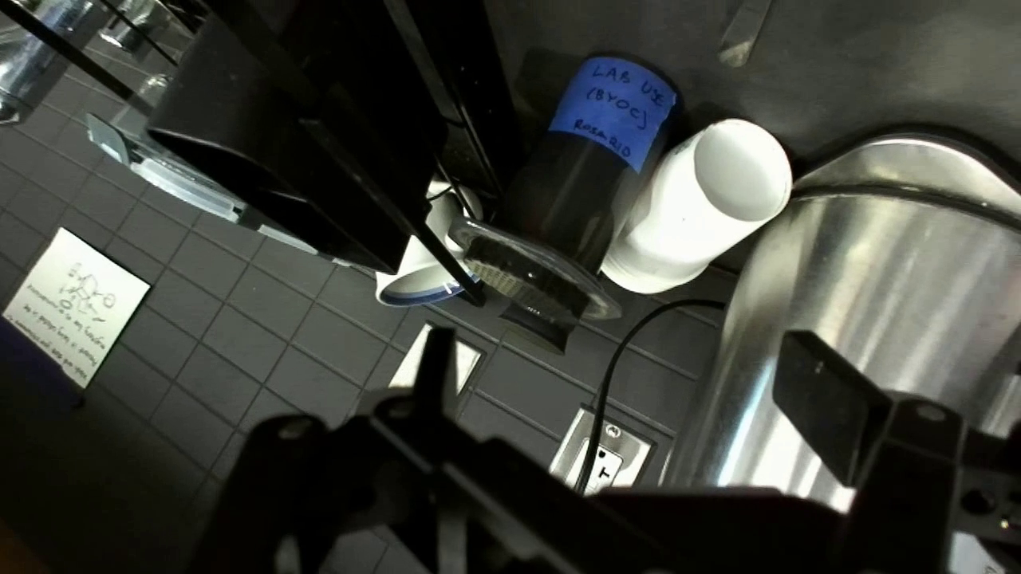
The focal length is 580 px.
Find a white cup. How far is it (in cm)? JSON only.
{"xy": [718, 192], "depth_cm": 28.8}
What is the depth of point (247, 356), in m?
0.58
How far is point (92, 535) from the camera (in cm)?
56.6
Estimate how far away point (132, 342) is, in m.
0.62
